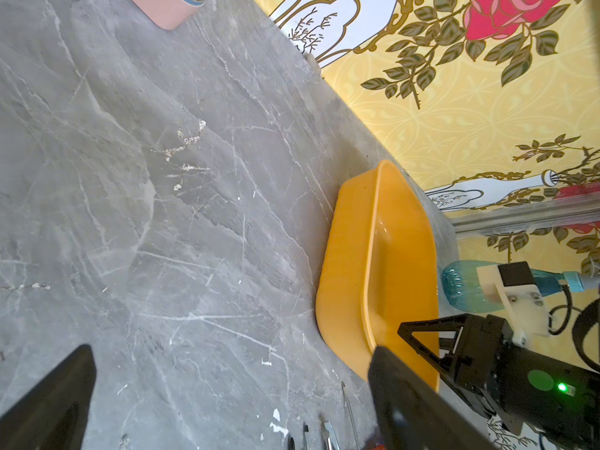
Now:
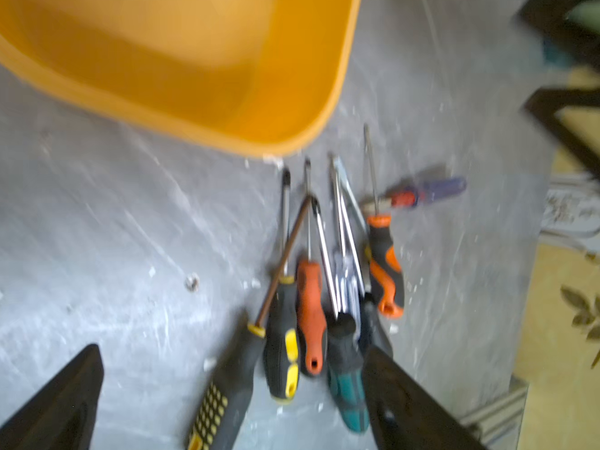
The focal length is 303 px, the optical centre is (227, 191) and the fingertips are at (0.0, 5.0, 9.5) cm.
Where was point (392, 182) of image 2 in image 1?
[368, 434]
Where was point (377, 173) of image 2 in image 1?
[356, 426]
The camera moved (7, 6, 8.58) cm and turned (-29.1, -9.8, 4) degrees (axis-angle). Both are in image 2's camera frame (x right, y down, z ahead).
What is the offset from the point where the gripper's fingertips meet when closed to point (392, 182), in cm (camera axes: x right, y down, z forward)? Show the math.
Same point in image 1: (368, 434)
Lens distortion: small, but non-square pixels can throw off triangulation
Depth: about 29.5 cm
Right of the camera = (x - centre x) * depth / focal length = (392 - 227) * 29.5 / 303 = 16.1 cm
Down from the camera = (y - centre y) * depth / focal length = (182 - 191) * 29.5 / 303 = -0.9 cm
From the fingertips = (right, down, depth) - fingertips = (16.1, -0.9, 29.5) - (0.0, 5.0, 9.5) = (16.1, -5.9, 20.0) cm
Would the fingertips close on that exact spot? no
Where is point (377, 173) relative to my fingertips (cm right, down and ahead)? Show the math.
Same point in image 1: (356, 426)
Lens distortion: small, but non-square pixels can throw off triangulation
Depth: about 28.2 cm
Right of the camera = (x - centre x) * depth / focal length = (377 - 227) * 28.2 / 303 = 14.0 cm
Down from the camera = (y - centre y) * depth / focal length = (173 - 191) * 28.2 / 303 = -1.7 cm
From the fingertips = (right, down, depth) - fingertips = (14.0, -1.7, 28.2) - (0.0, 5.0, 9.5) = (14.0, -6.7, 18.7) cm
Would the fingertips close on that exact spot? no
